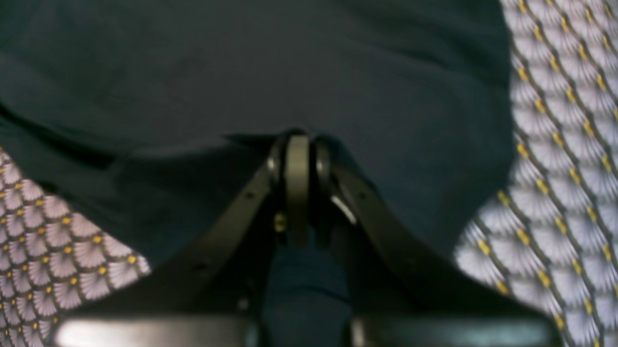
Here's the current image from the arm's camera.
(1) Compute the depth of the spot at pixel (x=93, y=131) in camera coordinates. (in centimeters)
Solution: About 25.3 cm
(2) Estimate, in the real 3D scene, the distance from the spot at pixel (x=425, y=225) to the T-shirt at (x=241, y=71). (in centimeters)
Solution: About 20.9 cm
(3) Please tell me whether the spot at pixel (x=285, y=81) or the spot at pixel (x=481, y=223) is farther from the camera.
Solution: The spot at pixel (x=285, y=81)
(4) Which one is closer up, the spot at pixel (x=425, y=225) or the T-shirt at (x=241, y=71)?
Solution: The spot at pixel (x=425, y=225)
